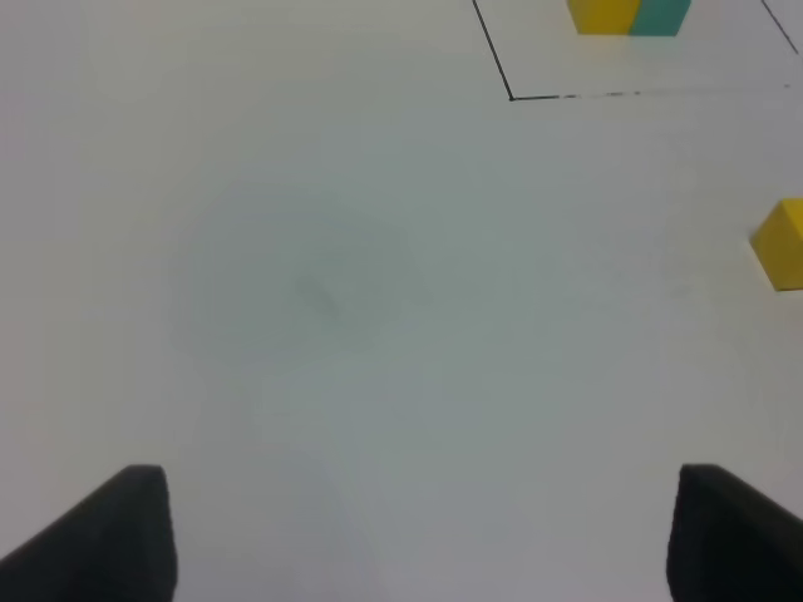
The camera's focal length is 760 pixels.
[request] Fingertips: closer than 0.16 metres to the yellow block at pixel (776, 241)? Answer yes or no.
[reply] no
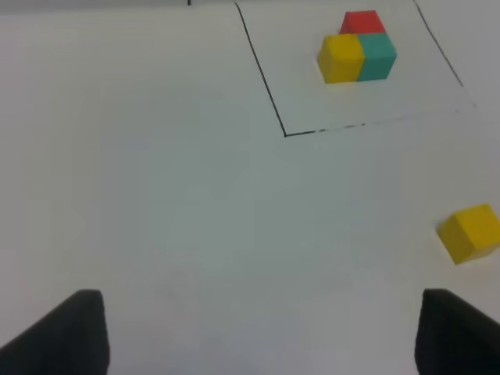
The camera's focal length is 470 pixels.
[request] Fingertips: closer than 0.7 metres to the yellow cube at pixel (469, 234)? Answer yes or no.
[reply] yes
